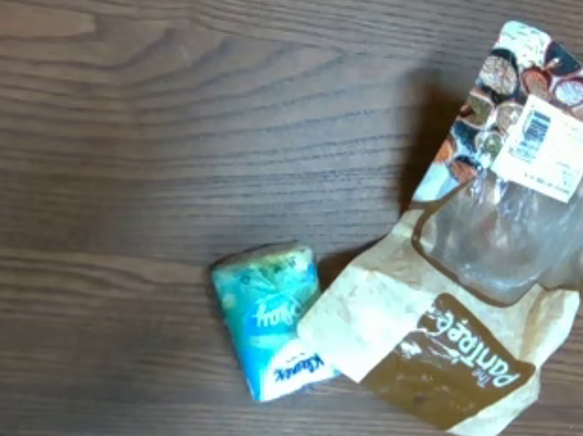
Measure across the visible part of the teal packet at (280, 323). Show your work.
Actual size ≈ 7.6 cm
Edges: (257, 249), (300, 388)
Apparent size = √((300 − 257)² + (388 − 249)²) = 145 px
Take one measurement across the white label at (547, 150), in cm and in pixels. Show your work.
Actual size ≈ 3.8 cm
Edges: (529, 187), (565, 114)
Apparent size = √((565 − 529)² + (187 − 114)²) = 81 px
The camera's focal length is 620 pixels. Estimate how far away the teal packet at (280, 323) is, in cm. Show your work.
Distance from the camera = focal length × actual size ÷ apparent size = 620 × 7.6 ÷ 145 = 32.5 cm
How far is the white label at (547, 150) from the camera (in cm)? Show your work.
Distance from the camera = focal length × actual size ÷ apparent size = 620 × 3.8 ÷ 81 = 29.1 cm
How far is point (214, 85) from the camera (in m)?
0.324
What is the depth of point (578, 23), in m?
0.357
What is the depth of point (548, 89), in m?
0.285
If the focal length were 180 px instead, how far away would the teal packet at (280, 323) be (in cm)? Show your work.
Distance from the camera = focal length × actual size ÷ apparent size = 180 × 7.6 ÷ 145 = 9.4 cm
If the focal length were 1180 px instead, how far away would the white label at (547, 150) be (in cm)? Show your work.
Distance from the camera = focal length × actual size ÷ apparent size = 1180 × 3.8 ÷ 81 = 55.4 cm
